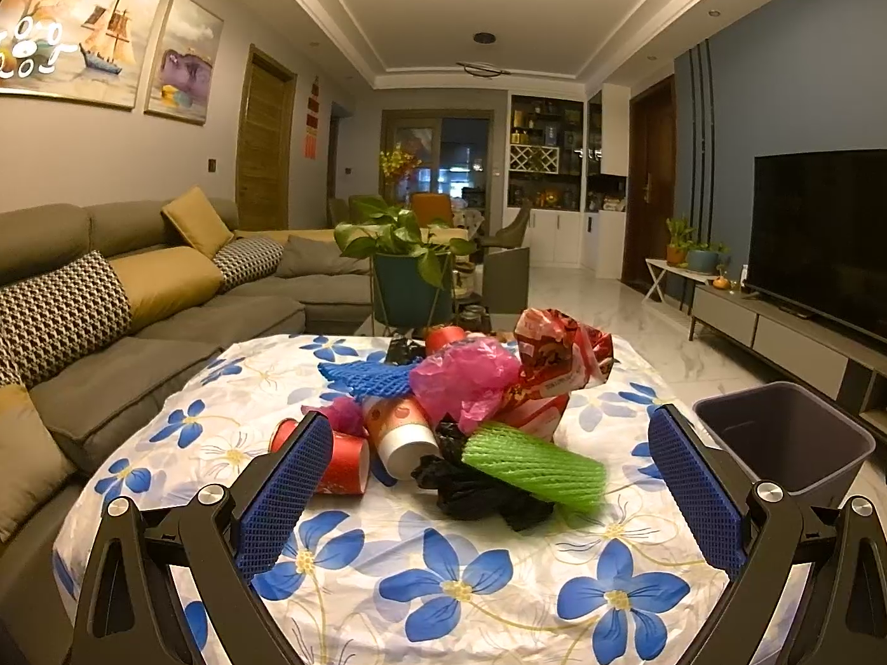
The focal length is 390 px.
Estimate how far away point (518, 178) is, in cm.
492.5
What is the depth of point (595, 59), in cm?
366.8
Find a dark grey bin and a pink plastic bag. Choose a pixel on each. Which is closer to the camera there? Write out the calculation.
Dark grey bin: pixel (780, 430), depth ≈ 48.8 cm
Pink plastic bag: pixel (462, 382), depth ≈ 34.6 cm
Compare the depths: 34.6 < 48.8
Closer to the camera: pink plastic bag
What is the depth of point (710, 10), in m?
1.85
